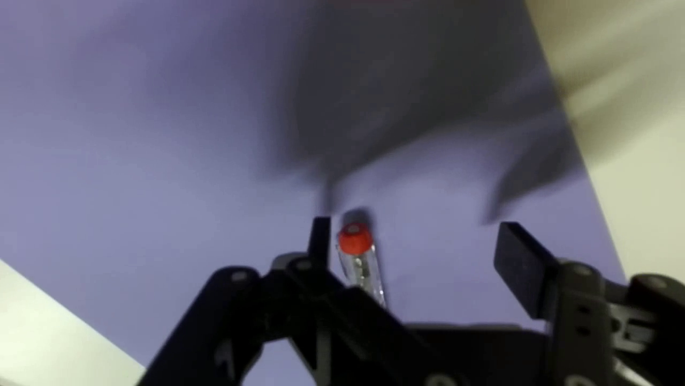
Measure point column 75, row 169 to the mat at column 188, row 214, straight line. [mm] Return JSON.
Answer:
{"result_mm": 50}
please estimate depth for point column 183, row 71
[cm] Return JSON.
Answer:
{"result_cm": 15.1}
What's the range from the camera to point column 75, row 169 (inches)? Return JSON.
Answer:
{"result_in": 6.7}
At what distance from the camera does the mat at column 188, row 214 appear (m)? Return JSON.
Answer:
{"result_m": 0.183}
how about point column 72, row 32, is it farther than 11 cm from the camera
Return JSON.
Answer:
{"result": true}
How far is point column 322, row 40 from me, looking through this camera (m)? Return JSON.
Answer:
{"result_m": 0.147}
